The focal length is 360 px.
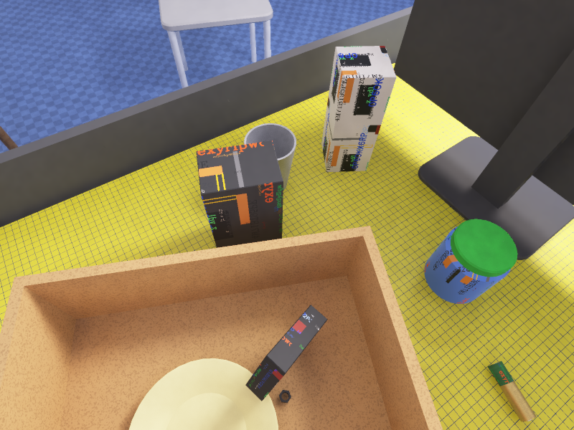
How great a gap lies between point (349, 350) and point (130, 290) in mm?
285

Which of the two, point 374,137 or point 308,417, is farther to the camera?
point 374,137

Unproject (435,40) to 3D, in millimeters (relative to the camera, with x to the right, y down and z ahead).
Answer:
(233, -275, 561)

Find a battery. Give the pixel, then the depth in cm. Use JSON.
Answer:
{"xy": [511, 392], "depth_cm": 42.8}

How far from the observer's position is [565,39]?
421 mm

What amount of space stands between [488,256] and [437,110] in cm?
40.6

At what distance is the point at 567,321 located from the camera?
49.4cm

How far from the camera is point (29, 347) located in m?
0.374

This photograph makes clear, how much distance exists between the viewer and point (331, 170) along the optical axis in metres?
0.627

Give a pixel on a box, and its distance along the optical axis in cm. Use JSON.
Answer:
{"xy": [285, 352], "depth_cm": 36.3}

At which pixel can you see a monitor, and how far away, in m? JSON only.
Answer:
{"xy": [490, 97], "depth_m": 0.531}

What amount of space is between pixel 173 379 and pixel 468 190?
20.98 inches

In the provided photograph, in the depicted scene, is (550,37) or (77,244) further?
(77,244)

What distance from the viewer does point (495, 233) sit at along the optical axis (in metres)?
0.446

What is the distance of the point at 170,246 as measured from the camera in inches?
21.39

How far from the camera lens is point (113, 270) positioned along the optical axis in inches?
15.39

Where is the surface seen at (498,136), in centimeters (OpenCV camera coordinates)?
(32.6, -12.1, 55.1)

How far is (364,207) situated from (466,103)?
230 millimetres

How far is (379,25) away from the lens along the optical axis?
0.710 metres

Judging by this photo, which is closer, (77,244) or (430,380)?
(430,380)
